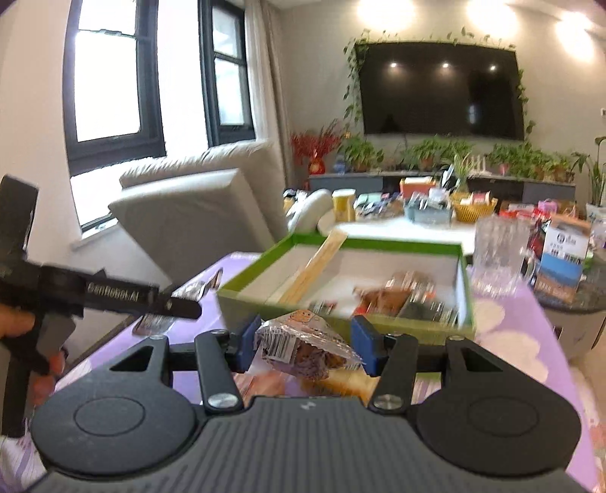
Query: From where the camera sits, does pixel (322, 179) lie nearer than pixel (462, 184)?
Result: No.
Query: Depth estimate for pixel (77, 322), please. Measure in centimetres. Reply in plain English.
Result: Depth: 89.6 cm.
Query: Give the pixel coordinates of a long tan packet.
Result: (312, 271)
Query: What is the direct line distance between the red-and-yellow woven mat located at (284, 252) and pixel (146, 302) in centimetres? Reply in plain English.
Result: I don't see a red-and-yellow woven mat.
